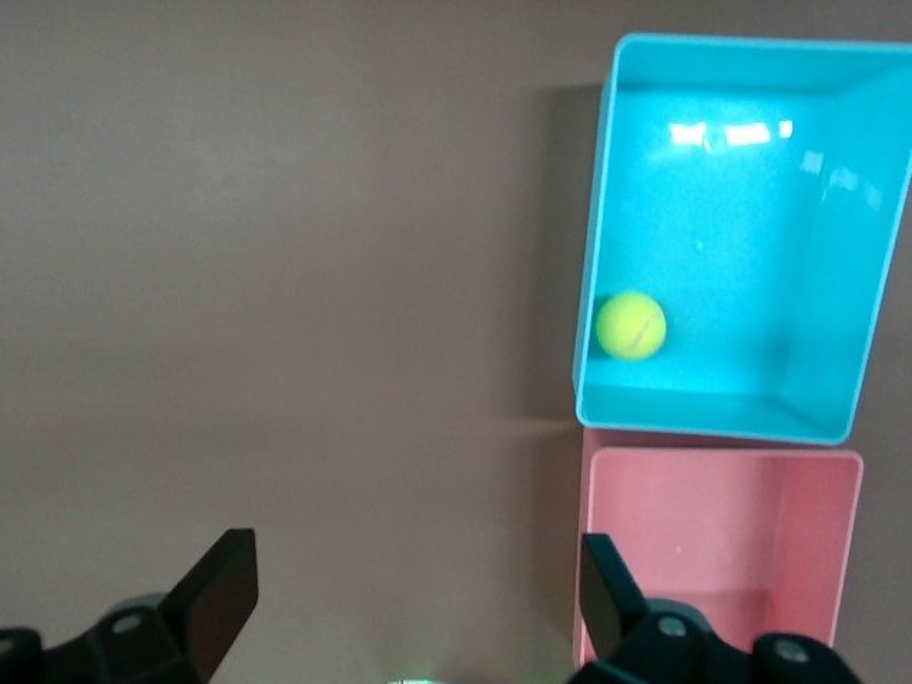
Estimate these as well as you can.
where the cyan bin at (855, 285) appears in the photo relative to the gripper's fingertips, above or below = above
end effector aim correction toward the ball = right: 17 centimetres, up: 4 centimetres
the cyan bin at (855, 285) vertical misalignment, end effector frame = up: 7 centimetres
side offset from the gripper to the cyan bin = right: 33 centimetres
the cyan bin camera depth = 44 centimetres
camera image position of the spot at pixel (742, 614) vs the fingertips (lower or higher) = lower
